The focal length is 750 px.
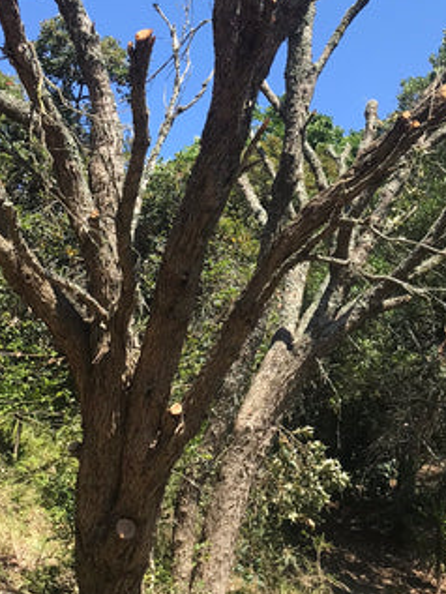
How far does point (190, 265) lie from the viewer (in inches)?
138

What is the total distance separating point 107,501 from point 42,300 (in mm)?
1114

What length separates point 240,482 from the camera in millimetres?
5463

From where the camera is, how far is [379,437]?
10024mm

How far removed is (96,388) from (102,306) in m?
0.46

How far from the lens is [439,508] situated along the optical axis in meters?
11.0

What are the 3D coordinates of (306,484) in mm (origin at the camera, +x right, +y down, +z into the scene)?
(682, 1529, 6336)

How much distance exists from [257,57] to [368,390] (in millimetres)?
7711

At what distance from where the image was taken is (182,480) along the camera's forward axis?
563 centimetres

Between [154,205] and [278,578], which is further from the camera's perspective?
[154,205]

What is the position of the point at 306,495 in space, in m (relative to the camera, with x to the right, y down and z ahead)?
(0.68, 1.62, 6.32)

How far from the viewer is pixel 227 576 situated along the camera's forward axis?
5.29m

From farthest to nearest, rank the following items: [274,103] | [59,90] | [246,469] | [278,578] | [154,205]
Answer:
1. [154,205]
2. [278,578]
3. [274,103]
4. [246,469]
5. [59,90]

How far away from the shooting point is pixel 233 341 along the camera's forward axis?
147 inches

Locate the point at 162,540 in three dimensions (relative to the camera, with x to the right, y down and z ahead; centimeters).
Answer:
(-52, 204, 651)

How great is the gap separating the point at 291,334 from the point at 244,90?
2.83 m

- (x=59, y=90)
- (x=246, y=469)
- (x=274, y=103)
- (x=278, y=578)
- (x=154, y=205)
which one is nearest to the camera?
(x=59, y=90)

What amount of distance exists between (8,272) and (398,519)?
952cm

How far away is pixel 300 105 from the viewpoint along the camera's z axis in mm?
5764

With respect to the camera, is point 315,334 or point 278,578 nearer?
point 315,334

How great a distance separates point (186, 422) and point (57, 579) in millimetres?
3062

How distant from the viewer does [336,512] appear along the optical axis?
493 inches
